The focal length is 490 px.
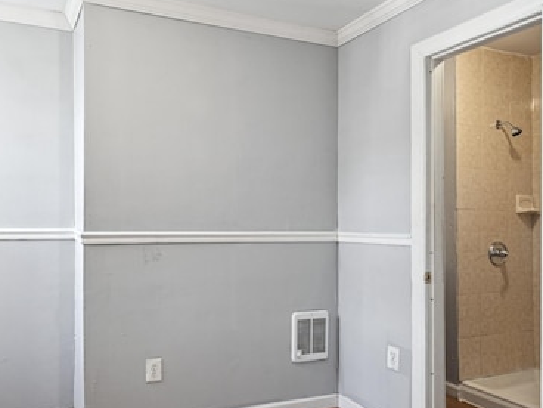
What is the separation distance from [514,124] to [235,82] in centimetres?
217

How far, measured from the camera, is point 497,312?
3658mm

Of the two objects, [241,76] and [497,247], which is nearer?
[241,76]

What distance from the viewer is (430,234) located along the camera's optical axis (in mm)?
2545

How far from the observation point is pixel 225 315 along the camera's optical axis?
2725 millimetres

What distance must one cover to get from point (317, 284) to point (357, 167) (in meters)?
0.74

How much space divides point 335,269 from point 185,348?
3.52 ft

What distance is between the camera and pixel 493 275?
12.0 ft

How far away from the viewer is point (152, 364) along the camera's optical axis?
248cm

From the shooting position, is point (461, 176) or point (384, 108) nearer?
point (384, 108)

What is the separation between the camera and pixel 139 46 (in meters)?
2.53

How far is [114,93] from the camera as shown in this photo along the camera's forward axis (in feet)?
8.05

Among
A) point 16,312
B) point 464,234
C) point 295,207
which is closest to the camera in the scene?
point 16,312

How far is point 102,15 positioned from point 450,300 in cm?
282

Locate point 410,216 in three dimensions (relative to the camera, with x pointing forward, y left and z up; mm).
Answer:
(2603, -690, -70)

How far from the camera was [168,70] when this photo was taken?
103 inches

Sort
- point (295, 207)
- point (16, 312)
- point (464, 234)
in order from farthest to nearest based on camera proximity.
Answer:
point (464, 234) > point (295, 207) > point (16, 312)

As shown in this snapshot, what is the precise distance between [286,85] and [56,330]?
1.94 meters

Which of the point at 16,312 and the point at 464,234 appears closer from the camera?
the point at 16,312

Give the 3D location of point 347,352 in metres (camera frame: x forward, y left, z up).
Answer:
(3.03, -0.45, -0.91)

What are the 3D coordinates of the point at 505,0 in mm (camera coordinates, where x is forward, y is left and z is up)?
(2258, -954, 836)

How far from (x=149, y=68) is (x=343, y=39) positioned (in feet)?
4.05

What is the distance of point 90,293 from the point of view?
7.70 ft
